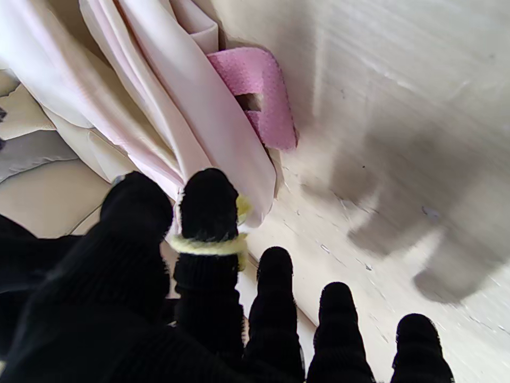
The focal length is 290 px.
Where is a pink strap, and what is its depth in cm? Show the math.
Position in the image: (265, 93)
Opposite edges: (234, 48), (297, 144)
Size in the image = sqrt((297 - 234)^2 + (144 - 48)^2) = 115 px
Actual size: about 5.8 cm
Depth = focal length * actual size / size in the image = 290 * 5.8 / 115 = 14.6 cm
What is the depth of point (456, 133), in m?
0.086
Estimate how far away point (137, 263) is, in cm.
6.5
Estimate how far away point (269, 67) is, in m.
0.135
